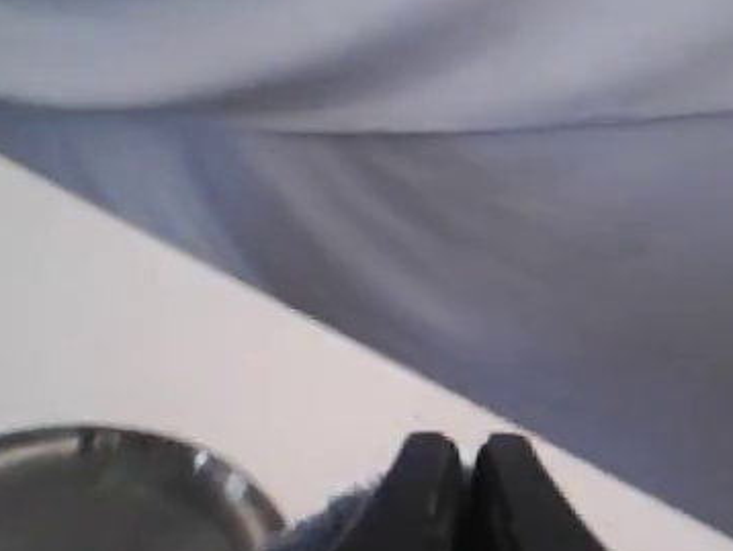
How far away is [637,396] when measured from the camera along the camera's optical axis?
49.55 inches

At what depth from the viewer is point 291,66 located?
1.275m

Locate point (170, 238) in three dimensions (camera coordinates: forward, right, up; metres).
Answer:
(1.579, -0.297, 0.056)

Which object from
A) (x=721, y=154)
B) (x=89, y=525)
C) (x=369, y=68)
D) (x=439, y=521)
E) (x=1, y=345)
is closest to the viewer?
(x=439, y=521)

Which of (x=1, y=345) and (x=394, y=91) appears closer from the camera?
(x=1, y=345)

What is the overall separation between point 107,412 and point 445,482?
583 millimetres

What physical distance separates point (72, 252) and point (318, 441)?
0.868 feet

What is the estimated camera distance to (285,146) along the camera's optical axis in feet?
4.499

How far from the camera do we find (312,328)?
74.1 cm

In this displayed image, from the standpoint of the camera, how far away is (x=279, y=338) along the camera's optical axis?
72.9 centimetres

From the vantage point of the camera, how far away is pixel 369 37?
47.33 inches

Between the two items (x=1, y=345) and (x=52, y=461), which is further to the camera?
(x=1, y=345)

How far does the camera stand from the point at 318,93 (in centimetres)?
129.1

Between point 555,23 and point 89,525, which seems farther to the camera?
point 555,23

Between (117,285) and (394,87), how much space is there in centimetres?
56.8

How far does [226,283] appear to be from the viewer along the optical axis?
30.55 inches

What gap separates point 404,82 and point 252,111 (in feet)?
0.804

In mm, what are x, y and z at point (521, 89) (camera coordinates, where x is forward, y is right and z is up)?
(1139, 176, 212)

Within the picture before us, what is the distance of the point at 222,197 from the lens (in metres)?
1.481

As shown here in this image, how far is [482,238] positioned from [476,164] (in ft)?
0.333

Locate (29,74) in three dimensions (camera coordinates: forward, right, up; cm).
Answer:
(152.8, -48.7, 29.2)

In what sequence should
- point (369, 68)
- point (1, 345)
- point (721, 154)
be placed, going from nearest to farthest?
1. point (1, 345)
2. point (721, 154)
3. point (369, 68)

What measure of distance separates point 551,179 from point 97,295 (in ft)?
2.000
